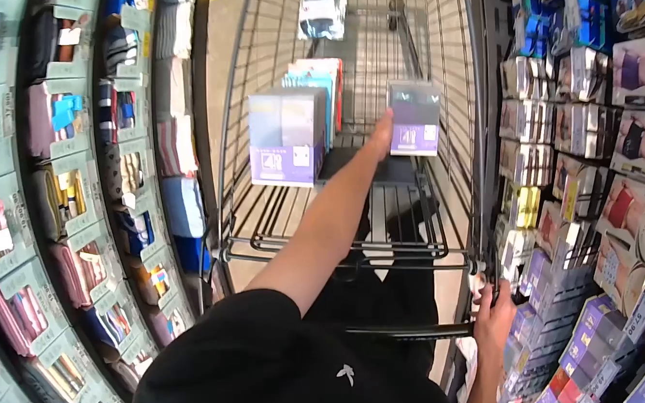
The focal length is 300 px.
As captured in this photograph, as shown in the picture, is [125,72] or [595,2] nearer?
[595,2]

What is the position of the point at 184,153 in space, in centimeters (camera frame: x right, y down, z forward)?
(-60.0, -19.4, 117.5)

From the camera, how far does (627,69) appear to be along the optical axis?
28.6cm

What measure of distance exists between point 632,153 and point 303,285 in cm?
62.9

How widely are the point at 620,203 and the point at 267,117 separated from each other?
27.99 inches

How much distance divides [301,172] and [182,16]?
1.04 meters

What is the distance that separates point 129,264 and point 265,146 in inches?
30.19

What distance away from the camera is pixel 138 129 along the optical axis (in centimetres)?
87.1

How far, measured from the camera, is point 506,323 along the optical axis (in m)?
0.36

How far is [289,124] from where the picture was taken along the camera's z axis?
470 millimetres

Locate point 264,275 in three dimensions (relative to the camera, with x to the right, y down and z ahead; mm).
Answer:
(-57, 71, 277)

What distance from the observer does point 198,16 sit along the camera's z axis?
109.4 centimetres

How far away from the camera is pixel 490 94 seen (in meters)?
0.98

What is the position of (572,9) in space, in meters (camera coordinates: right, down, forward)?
(0.532, -0.419, 0.368)

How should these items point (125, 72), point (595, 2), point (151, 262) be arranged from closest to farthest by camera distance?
point (595, 2)
point (125, 72)
point (151, 262)

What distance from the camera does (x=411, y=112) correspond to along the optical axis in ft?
2.06

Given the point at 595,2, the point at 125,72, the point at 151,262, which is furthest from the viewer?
the point at 151,262

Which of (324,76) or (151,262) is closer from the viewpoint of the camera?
(324,76)

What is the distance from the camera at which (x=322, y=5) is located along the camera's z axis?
65.2cm

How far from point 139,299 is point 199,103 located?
33.19 inches

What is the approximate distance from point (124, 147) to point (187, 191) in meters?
0.41

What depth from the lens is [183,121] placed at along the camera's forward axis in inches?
43.85
